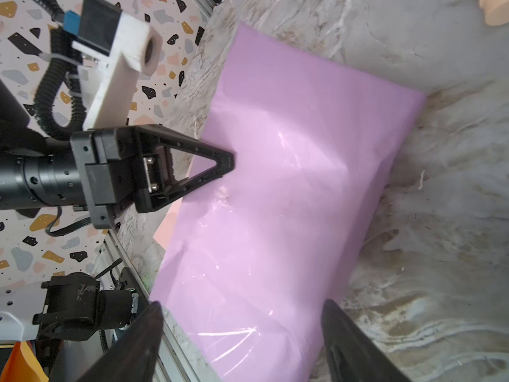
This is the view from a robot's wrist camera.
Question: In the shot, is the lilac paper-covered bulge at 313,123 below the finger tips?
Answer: no

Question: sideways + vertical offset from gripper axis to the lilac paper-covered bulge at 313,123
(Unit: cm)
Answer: 5.4cm right / 5.7cm up

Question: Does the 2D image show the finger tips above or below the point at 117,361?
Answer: above

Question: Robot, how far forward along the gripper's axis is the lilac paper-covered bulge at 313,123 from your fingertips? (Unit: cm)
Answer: 9.8cm

